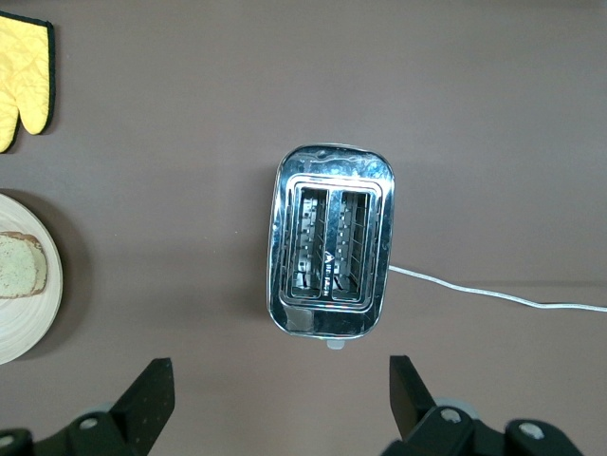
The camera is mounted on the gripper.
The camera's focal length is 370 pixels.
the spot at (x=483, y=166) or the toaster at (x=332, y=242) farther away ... spot at (x=483, y=166)
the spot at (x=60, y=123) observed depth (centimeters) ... 61.5
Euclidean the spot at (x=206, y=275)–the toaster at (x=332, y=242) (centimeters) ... 28.0
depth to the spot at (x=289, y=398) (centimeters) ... 65.9
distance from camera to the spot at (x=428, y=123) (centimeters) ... 63.0
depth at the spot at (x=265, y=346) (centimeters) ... 65.1
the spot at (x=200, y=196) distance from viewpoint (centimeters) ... 63.0
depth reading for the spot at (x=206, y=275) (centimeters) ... 64.0
